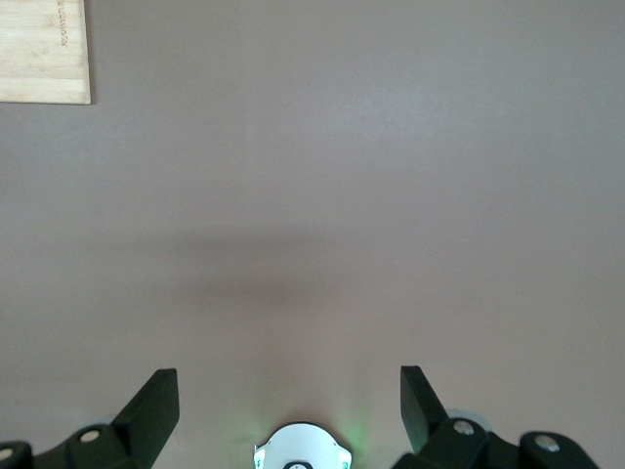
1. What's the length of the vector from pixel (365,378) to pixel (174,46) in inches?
Approx. 25.9 inches.
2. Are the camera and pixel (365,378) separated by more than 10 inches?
Yes.
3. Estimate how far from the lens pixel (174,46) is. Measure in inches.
Approx. 23.7 inches.
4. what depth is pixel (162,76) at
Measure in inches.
Approx. 24.1 inches.
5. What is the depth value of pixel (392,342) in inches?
Approx. 26.8 inches.
